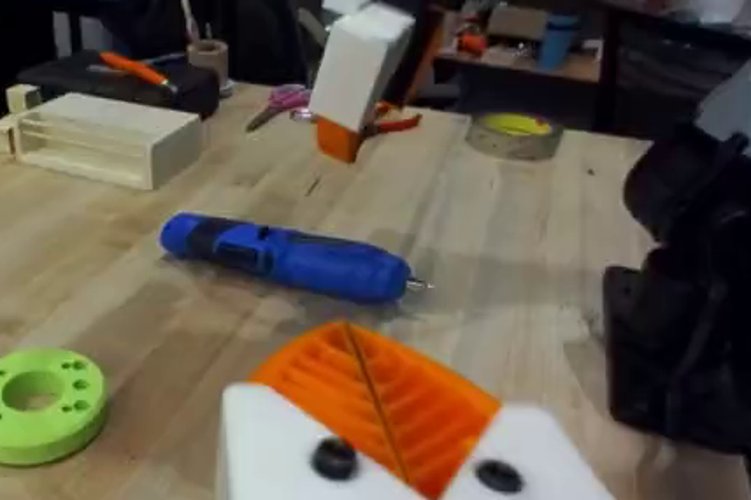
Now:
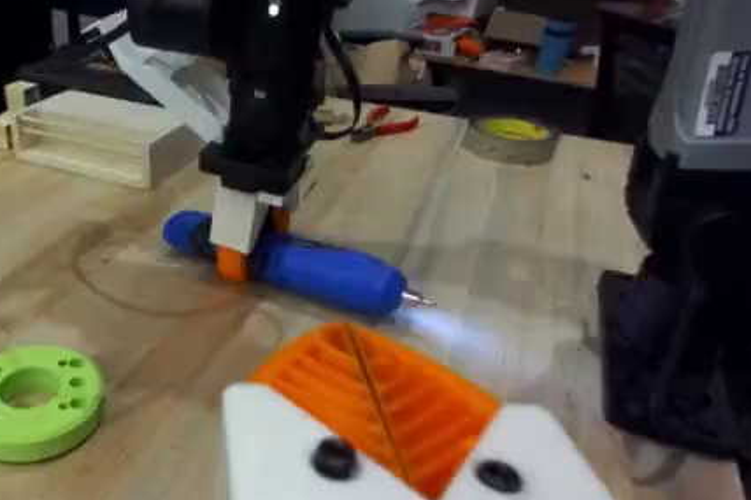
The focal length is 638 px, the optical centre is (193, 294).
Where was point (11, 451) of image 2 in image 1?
[16, 454]
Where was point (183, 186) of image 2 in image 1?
[184, 188]
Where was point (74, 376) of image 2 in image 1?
[78, 378]
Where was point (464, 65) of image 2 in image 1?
[466, 61]
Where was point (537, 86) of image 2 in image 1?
[540, 81]
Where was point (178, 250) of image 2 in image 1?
[176, 252]
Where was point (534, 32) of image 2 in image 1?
[536, 27]
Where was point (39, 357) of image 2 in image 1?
[42, 359]
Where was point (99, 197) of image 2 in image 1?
[101, 199]
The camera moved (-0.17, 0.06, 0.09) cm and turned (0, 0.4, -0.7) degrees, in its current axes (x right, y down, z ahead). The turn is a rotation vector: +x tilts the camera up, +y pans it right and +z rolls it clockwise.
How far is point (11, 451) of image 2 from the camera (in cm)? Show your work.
Match in image 1: (16, 454)
Lens distortion: small
Without the rotation = (16, 454) rotated by (0, -0.4, 0.7) degrees = (9, 452)
Parallax in x = 9 - 11 = -2 px, too small to triangulate
Depth by eye ≈ 35.5 cm
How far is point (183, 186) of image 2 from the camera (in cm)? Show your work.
Match in image 1: (184, 188)
Lens distortion: small
Without the rotation = (184, 188) rotated by (0, -0.4, 0.7) degrees = (181, 188)
Parallax in x = 181 - 183 = -2 px, too small to triangulate
Depth by eye ≈ 68.9 cm
